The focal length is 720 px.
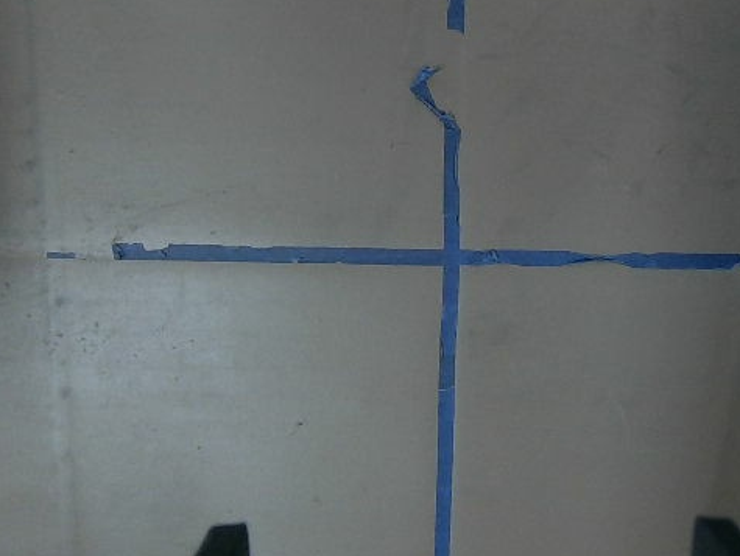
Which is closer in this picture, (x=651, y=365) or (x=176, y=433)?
(x=651, y=365)

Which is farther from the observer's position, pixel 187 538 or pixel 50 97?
pixel 187 538

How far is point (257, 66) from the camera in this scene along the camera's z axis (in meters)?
0.433

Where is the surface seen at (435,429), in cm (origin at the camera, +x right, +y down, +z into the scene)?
(4.2, 9.7, 46.3)

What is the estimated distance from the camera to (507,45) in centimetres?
41.9

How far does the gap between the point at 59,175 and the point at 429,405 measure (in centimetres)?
27.0

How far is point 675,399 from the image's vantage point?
448 millimetres

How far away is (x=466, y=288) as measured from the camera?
1.463 ft

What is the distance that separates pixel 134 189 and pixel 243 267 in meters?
0.081

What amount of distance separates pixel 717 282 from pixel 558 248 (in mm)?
101

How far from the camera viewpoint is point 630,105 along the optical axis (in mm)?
419

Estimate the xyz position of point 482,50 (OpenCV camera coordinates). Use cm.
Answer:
(6.6, -13.5, 42.1)

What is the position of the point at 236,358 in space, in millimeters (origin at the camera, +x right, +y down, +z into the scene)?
(-85, 51, 465)

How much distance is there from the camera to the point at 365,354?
458 millimetres

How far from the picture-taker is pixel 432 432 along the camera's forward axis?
1.521 feet

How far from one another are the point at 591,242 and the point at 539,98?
0.093 meters

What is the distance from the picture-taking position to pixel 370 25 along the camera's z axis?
1.390 ft

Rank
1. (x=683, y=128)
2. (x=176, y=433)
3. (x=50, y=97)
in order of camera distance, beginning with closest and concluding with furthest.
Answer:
(x=683, y=128)
(x=50, y=97)
(x=176, y=433)

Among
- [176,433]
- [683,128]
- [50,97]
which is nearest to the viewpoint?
[683,128]

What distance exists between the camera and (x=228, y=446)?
47.6cm

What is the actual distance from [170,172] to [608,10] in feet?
0.914

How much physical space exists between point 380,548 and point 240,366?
153 mm

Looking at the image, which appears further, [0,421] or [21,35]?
[0,421]
